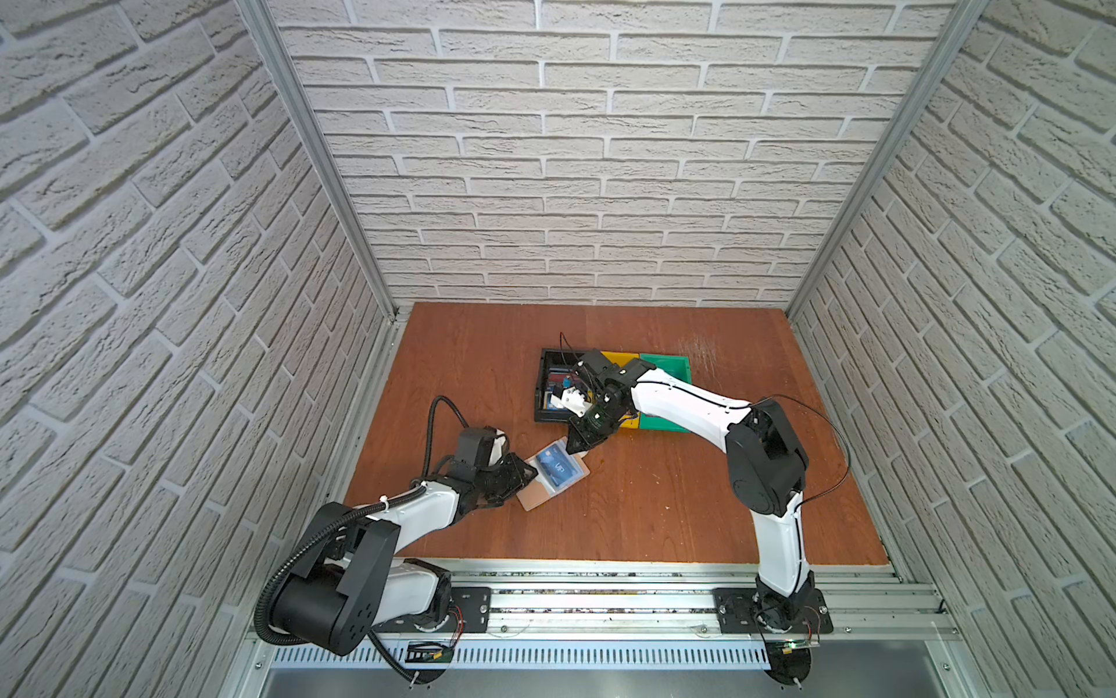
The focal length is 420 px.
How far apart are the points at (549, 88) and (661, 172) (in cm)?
30.5
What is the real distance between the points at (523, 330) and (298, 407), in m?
0.571
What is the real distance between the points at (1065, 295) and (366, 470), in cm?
122.9
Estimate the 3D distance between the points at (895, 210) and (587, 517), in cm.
91.9
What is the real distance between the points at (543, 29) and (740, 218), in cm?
61.7
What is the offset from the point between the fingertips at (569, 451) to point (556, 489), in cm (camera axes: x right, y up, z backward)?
-2.8, -8.4, -1.1
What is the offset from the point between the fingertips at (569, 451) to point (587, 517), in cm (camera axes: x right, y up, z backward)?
3.6, -13.3, 1.7
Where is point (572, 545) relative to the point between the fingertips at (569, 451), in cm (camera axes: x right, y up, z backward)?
0.6, -17.4, 5.1
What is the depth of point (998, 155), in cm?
67.4
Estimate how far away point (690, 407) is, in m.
0.595
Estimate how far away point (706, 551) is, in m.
0.829
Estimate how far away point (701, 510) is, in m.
0.877
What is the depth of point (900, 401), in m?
0.873
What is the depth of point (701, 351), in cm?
116.3
